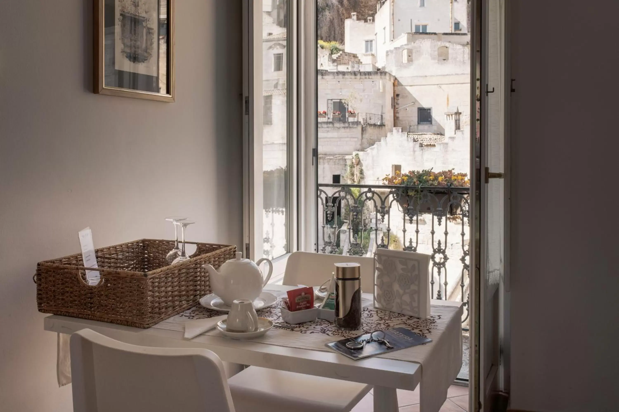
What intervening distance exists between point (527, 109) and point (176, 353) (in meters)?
2.05

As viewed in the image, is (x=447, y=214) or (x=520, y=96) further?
(x=447, y=214)

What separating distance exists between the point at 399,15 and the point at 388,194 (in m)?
1.20

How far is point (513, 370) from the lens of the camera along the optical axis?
255 cm

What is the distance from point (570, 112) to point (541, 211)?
45 centimetres

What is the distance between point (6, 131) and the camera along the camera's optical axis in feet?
5.20

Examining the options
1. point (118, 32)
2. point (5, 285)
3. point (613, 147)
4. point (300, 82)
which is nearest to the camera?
point (5, 285)

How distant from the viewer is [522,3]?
245cm

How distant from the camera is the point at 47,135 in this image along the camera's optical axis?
1.72 metres

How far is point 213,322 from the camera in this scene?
152 cm

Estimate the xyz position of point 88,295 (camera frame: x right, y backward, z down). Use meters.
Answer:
(-0.63, -1.54, 0.25)

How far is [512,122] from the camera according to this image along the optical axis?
249 cm

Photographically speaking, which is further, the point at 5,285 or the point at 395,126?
the point at 395,126

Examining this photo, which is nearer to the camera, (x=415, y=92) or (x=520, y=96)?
(x=520, y=96)

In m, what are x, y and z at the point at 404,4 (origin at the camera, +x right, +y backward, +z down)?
(0.63, -3.55, -1.32)

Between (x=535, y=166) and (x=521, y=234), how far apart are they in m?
0.32

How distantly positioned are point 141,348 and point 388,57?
119 inches

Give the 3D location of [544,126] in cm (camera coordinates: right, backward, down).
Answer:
(106, -244, -36)

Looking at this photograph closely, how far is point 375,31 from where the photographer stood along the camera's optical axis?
3.66 m

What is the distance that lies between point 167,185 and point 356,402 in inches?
46.3

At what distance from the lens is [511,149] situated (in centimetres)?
250

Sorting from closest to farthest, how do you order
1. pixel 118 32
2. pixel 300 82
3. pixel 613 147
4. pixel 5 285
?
pixel 5 285
pixel 118 32
pixel 613 147
pixel 300 82

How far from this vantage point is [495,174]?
2029 mm
